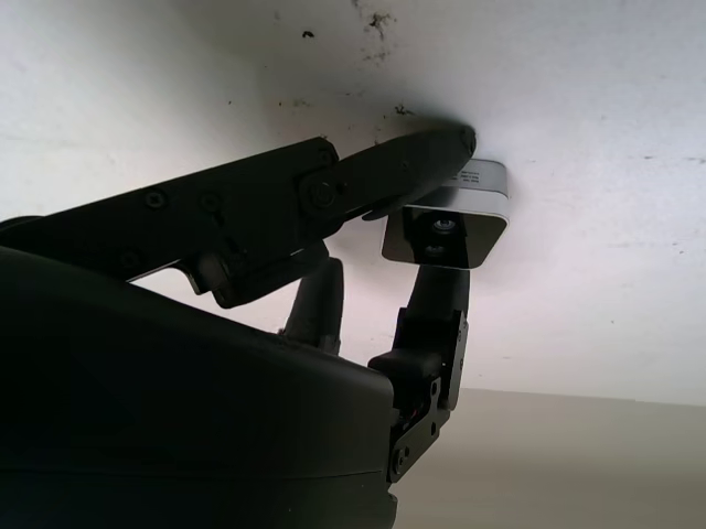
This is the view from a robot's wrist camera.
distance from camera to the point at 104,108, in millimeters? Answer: Approximately 153 mm
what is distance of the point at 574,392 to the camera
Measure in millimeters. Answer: Approximately 538 mm
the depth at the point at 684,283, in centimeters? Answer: Approximately 22.4 cm
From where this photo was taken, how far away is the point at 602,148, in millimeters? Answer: Approximately 140 mm
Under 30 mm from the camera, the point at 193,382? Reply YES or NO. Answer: NO
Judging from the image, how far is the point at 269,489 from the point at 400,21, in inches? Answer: Approximately 4.2 in
